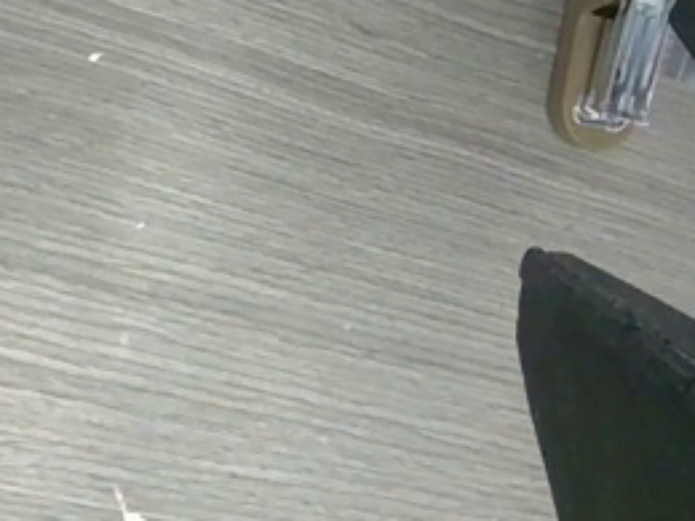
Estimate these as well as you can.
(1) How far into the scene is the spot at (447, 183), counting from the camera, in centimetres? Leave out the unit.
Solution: 33.6
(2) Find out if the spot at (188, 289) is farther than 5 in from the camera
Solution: Yes
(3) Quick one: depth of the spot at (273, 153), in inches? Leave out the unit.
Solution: 12.3
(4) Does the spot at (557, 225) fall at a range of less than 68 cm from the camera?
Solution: Yes
